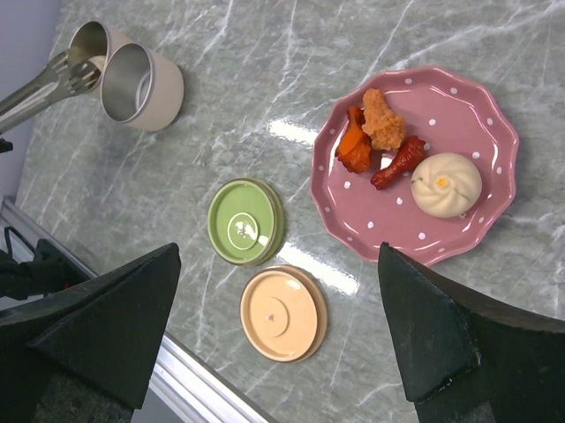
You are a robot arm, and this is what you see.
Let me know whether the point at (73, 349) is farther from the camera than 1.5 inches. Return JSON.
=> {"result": true}
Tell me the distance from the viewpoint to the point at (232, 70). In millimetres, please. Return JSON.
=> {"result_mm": 477}
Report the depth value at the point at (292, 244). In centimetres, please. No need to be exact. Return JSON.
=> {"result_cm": 42}
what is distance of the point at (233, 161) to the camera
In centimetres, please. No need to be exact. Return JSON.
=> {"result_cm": 47}
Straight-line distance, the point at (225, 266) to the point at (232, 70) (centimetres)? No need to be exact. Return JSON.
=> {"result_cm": 27}
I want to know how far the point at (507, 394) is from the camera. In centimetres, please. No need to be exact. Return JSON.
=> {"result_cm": 6}
